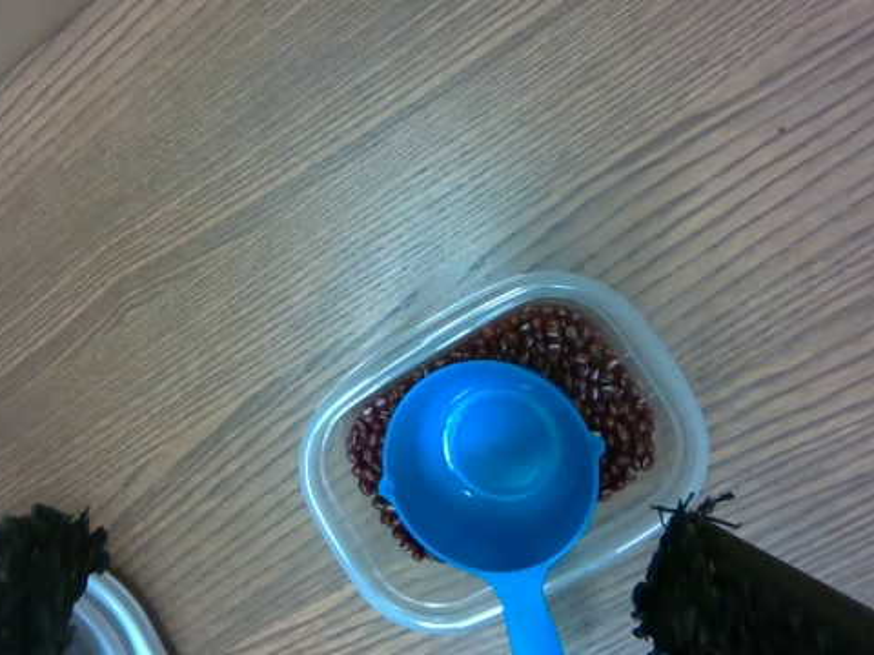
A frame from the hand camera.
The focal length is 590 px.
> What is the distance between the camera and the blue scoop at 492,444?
27.2 cm
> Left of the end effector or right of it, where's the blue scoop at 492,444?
right
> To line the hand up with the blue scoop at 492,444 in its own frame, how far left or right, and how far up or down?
5.3 cm to the right, then 9.2 cm down
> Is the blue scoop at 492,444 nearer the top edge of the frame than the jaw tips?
yes
